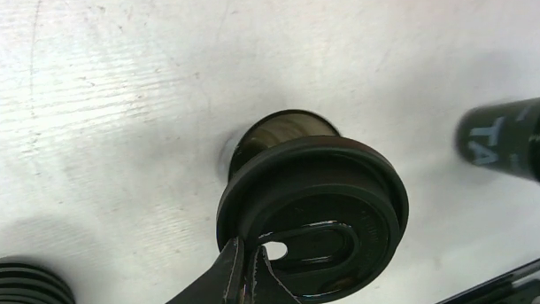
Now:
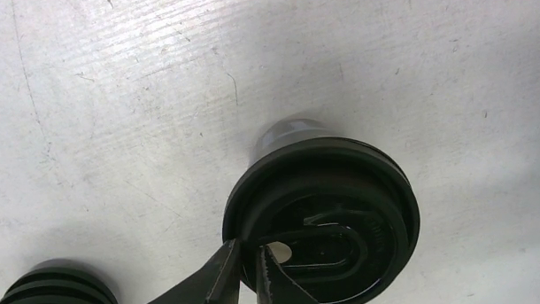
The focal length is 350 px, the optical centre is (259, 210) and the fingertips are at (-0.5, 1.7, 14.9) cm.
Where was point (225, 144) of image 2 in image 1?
[197, 148]
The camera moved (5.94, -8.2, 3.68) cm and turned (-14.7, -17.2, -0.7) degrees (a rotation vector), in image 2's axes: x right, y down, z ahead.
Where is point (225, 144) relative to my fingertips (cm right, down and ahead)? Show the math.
Match in image 1: (197, 148)
Lens distortion: small
Corrected for the turn = (197, 148) rotated by (14.7, 17.2, 0.7) degrees = (304, 49)
Parallax in y = 49 − 144 = -95 px
Pixels from centre = 49 − 210 = -161 px
Depth = (focal length × move down − pixels from centre × move ahead) ÷ parallax = (350 × (-8.2) − (-161) × 3.68) ÷ (-95) = (-2870 − (-592.48)) ÷ (-95) = -2277.52 ÷ (-95) = 24.0 cm
Right of the camera = (x − centre x) × depth ÷ focal length = (225 − 259) × 24.0 ÷ 350 = -2.3 cm
Down from the camera = (y − centre y) × depth ÷ focal length = (144 − 210) × 24.0 ÷ 350 = -4.5 cm
Offset = (right, down, depth) − fingertips = (-2.3, -4.5, 24.0) − (-0.5, 1.7, 14.9) = (-1.8, -6.2, 9.1) cm
Between the fingers? no
